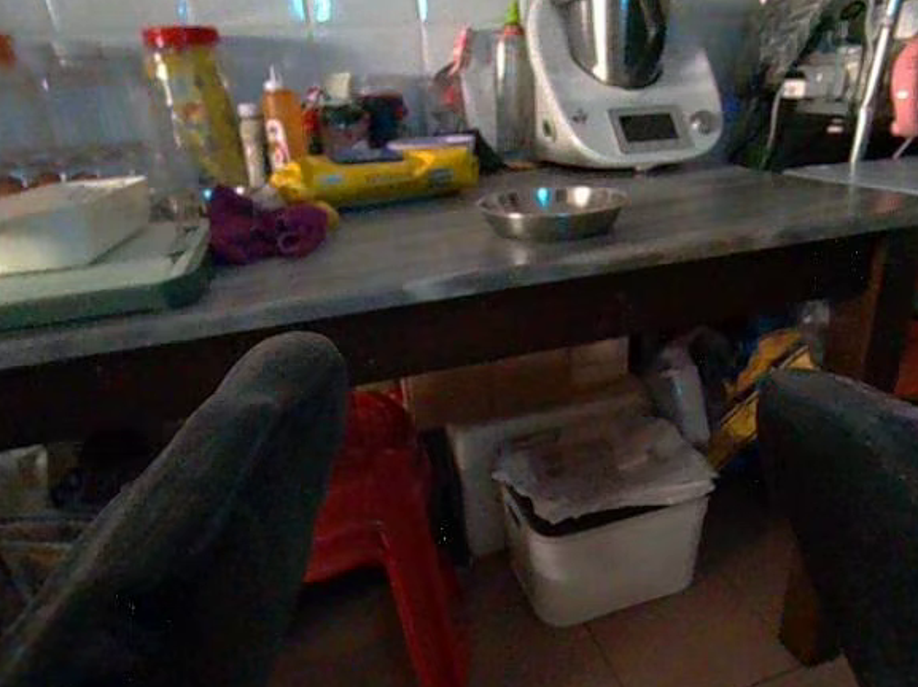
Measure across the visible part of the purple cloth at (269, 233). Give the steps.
Physical span ~ 10.8 cm
Endpoints: (211, 221), (318, 244)
Span in the image = sqrt((318 - 211)**2 + (244 - 221)**2) = 109 px
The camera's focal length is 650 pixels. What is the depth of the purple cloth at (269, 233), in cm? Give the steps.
Distance = focal length * physical span / span in the image = 650 * 10.8 / 109 = 64.4 cm
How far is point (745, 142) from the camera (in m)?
1.277
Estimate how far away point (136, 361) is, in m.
0.491
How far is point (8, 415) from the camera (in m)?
0.485
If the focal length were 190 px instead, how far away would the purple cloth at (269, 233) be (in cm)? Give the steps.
Distance = focal length * physical span / span in the image = 190 * 10.8 / 109 = 18.8 cm
